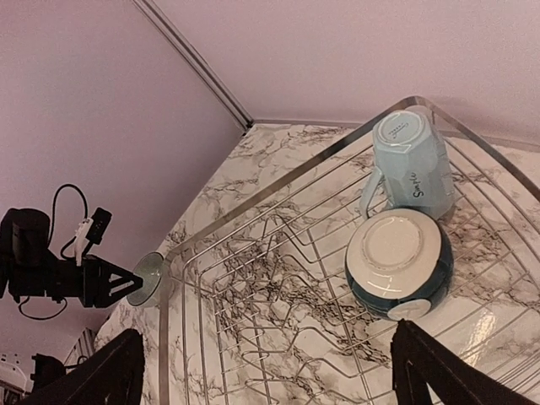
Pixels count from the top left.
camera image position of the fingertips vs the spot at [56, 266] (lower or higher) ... lower
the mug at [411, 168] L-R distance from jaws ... right by 134 millimeters
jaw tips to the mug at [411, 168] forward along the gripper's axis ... 166 millimeters
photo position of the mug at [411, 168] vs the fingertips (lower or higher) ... higher
